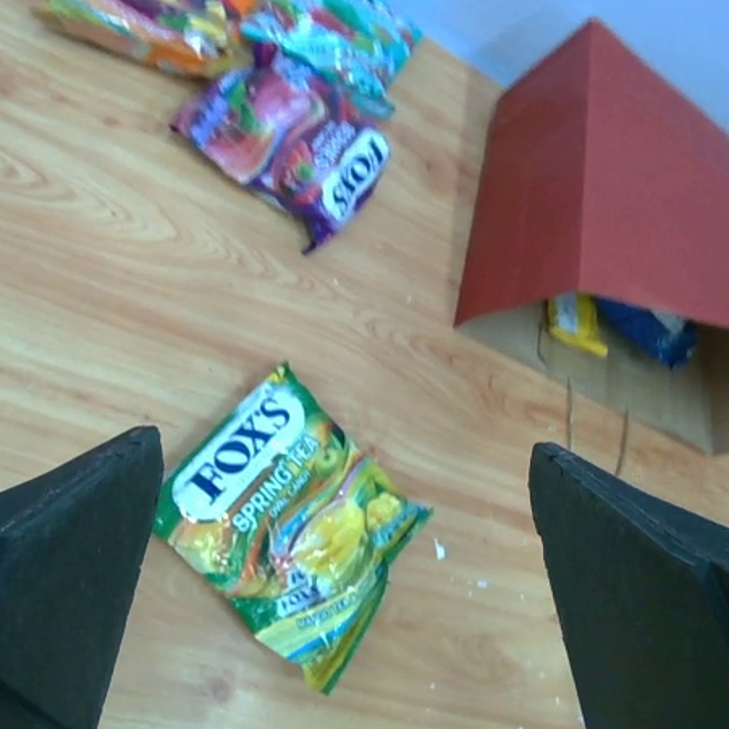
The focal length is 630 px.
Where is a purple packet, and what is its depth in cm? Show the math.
Position in the image: (280, 130)
Endpoints: (223, 78), (360, 206)
Size in the image = sqrt((360 - 223)**2 + (206 - 78)**2) = 187 px
Physical size ~ 13.2 cm
Depth = focal length * physical size / size in the image = 630 * 13.2 / 187 = 44.5 cm
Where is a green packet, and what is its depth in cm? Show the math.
Position in the image: (291, 519)
Endpoints: (209, 437), (376, 608)
Size in the image = sqrt((376 - 209)**2 + (608 - 437)**2) = 239 px
Physical size ~ 14.5 cm
Depth = focal length * physical size / size in the image = 630 * 14.5 / 239 = 38.2 cm
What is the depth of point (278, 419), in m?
0.384
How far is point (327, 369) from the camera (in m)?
0.445
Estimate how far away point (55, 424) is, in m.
0.350
